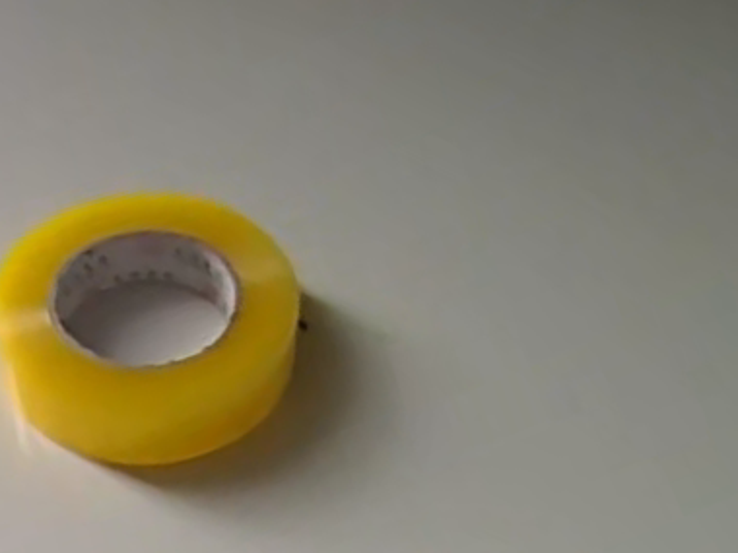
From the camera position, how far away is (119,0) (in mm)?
796

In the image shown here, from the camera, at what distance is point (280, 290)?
1.656 ft

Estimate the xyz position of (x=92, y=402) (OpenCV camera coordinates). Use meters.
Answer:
(-0.113, 0.052, 0.496)

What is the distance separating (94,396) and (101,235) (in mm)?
84

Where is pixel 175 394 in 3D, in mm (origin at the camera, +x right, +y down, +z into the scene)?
(-78, 48, 493)

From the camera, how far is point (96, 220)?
550 mm

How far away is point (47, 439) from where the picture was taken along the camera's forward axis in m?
0.498

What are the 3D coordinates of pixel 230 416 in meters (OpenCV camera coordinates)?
(-0.057, 0.057, 0.498)

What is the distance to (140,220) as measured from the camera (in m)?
0.552

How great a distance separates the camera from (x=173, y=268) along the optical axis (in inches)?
22.09

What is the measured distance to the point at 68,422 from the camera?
495 millimetres

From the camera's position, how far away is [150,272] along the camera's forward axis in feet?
1.846

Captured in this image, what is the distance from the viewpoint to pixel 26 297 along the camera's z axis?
54.4 centimetres

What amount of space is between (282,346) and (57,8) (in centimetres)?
39.1
